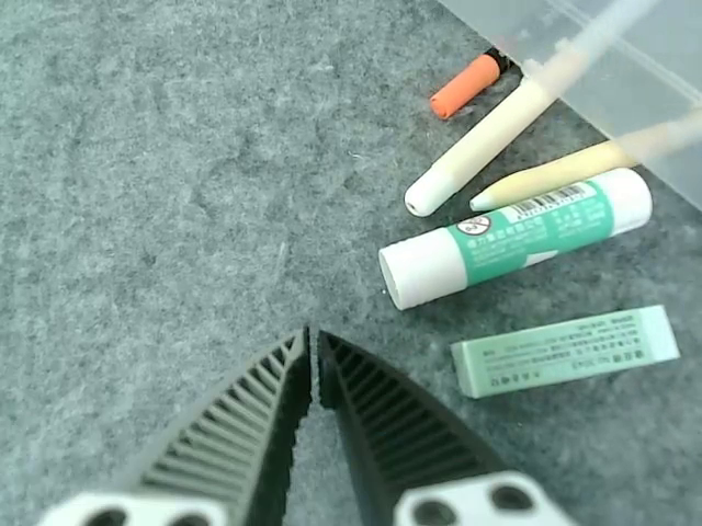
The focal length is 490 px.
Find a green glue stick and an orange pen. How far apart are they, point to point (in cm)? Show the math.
Green glue stick: pixel (432, 265), depth ~ 14.0 cm
Orange pen: pixel (484, 71), depth ~ 16.8 cm
Difference in the image plane ~ 6.9 cm
Depth difference = 16.8 - 14.0 = 2.8 cm
Total distance = sqrt(difference in the image plane**2 + depth difference**2) = sqrt(6.9**2 + 2.8**2) = 7.4 cm
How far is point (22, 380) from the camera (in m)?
0.153
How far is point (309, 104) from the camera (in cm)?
17.7
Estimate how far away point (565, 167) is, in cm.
16.0
